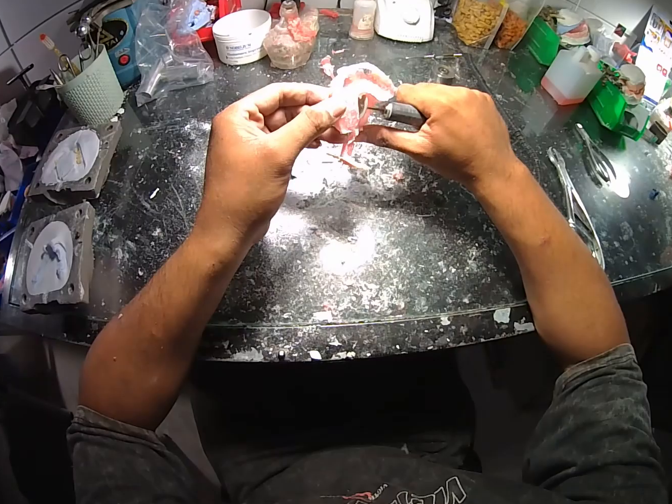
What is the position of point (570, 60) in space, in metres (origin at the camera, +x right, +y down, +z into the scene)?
(0.408, -0.339, 0.354)

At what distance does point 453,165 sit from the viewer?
0.810 feet

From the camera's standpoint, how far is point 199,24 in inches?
14.57

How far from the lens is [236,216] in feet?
0.635

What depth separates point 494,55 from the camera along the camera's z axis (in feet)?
1.530

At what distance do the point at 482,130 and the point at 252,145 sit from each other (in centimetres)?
18.6

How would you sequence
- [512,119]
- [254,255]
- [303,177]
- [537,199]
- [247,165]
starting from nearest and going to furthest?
1. [247,165]
2. [537,199]
3. [254,255]
4. [303,177]
5. [512,119]

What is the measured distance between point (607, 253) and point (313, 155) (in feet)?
1.374

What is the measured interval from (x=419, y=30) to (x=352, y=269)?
429 mm

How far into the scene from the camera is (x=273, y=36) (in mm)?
351

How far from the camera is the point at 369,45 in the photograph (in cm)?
44.8

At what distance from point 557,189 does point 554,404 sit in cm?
29.2

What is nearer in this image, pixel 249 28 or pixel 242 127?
pixel 242 127

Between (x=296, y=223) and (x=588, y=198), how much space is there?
1.362 ft

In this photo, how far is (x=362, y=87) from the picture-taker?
21.8cm

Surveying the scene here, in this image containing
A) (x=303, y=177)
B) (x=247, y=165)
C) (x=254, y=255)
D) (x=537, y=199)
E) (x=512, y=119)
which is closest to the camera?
(x=247, y=165)

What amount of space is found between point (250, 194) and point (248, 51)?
336mm

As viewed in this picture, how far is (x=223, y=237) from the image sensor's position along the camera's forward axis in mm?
196

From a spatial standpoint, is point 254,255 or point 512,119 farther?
point 512,119

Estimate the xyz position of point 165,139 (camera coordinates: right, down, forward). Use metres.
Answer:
(-0.229, -0.143, 0.349)

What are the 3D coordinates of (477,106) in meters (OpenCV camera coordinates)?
(0.119, -0.124, 0.224)

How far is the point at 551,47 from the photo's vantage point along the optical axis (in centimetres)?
42.6
